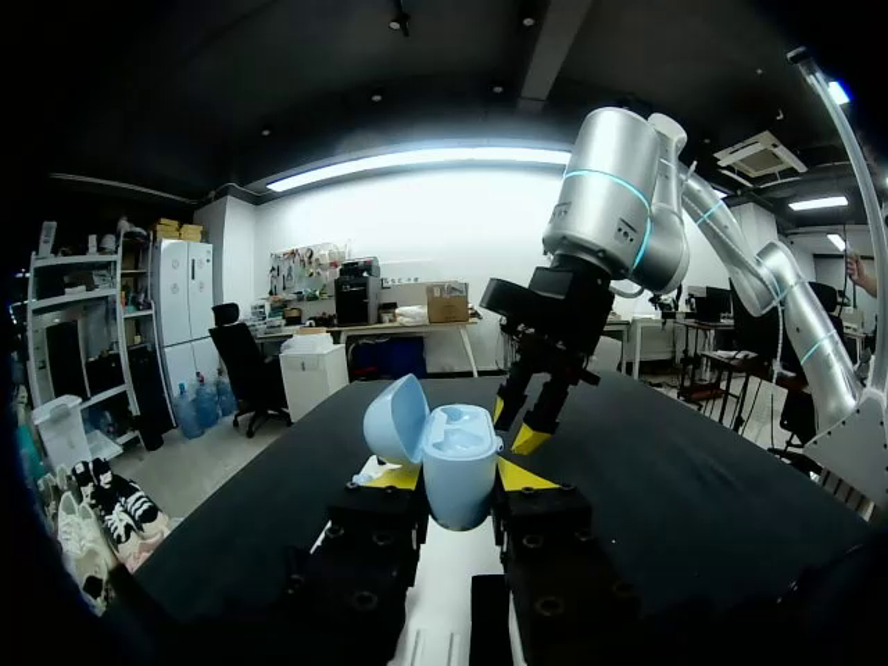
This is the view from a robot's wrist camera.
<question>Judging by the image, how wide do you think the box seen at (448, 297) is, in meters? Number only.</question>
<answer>0.332</answer>
